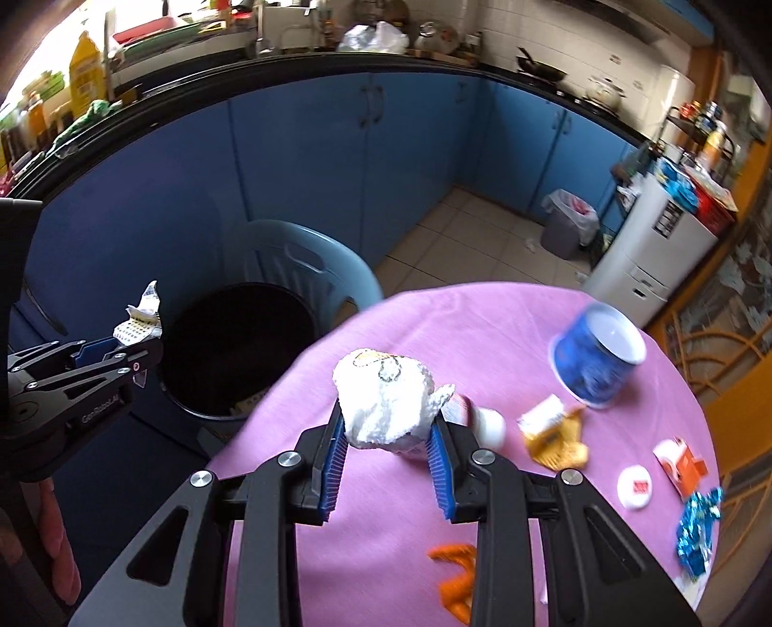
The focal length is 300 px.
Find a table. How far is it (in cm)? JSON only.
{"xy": [434, 318], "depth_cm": 25.9}
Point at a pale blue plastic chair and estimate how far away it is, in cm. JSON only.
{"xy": [309, 269], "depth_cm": 40.0}
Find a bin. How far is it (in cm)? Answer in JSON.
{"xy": [232, 357], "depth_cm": 47.2}
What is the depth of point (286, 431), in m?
0.193
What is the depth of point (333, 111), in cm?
47.1
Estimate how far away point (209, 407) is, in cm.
44.0
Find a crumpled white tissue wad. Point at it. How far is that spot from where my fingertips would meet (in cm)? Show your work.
Where the fingertips would meet: at (387, 409), depth ≈ 12.9 cm
Crumpled white tissue wad: at (386, 401), depth ≈ 10.0 cm
Ahead = object depth − fingertip depth = 10.0 − 12.9 = -2.9 cm
Right of the fingertips ≈ 0.0 cm
Down from the fingertips ≈ -1.1 cm
Straight-line distance = √(ahead² + right² + down²) = √((-2.9)² + 0.0² + (-1.1)²) = 3.1 cm
